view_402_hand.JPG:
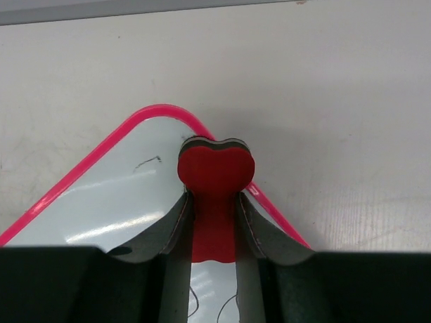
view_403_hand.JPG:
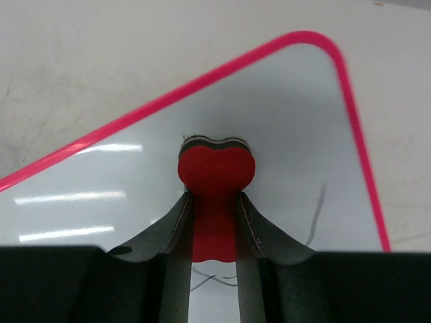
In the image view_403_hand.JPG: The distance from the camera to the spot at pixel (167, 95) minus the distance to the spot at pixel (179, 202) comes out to 21.5 centimeters.
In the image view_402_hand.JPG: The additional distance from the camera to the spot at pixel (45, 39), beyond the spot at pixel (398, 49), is 15.4 centimeters.
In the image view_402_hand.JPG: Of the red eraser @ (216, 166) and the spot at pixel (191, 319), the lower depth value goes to the red eraser @ (216, 166).
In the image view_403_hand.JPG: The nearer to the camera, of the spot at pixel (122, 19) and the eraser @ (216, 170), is the eraser @ (216, 170).
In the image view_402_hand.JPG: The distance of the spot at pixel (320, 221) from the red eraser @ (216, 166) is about 18.6 centimeters.
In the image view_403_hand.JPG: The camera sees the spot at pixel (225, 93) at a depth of 15.2 centimeters.
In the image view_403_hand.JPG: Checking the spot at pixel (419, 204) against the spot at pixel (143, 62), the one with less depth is the spot at pixel (419, 204).
